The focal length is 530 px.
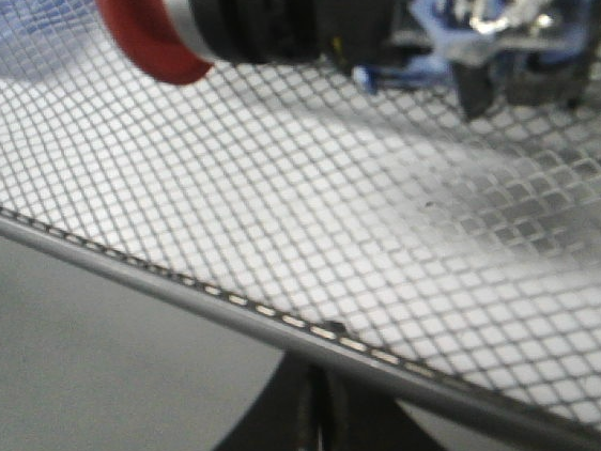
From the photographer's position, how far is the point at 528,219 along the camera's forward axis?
0.171m

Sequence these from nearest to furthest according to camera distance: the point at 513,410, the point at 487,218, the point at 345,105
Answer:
the point at 513,410, the point at 487,218, the point at 345,105

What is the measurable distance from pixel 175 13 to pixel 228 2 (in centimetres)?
1.2

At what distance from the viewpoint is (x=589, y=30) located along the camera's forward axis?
0.090 meters

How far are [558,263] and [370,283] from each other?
0.062 m

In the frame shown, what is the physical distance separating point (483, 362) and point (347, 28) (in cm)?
12.1

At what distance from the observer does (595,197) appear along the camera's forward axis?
165 mm

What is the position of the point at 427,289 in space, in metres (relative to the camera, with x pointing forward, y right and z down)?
(0.180, 0.044, 0.022)

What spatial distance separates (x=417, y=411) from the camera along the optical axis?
7.22 inches

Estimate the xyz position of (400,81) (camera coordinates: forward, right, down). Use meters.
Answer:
(0.104, 0.020, -0.028)

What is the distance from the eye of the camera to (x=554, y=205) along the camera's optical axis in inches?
6.65

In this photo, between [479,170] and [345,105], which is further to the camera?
[345,105]

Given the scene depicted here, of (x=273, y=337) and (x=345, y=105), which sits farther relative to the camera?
(x=345, y=105)

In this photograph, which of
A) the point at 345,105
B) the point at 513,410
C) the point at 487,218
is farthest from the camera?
the point at 345,105

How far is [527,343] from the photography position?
167mm

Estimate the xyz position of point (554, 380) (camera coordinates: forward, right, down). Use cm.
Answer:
(16.4, 7.9, 4.9)

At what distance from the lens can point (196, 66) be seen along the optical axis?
4.90 inches

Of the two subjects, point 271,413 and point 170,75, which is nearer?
point 271,413

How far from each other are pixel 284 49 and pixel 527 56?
1.78 inches

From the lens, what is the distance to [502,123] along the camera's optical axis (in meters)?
0.180

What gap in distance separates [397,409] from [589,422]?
0.357 feet

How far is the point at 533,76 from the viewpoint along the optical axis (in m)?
0.098

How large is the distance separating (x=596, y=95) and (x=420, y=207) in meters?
0.067
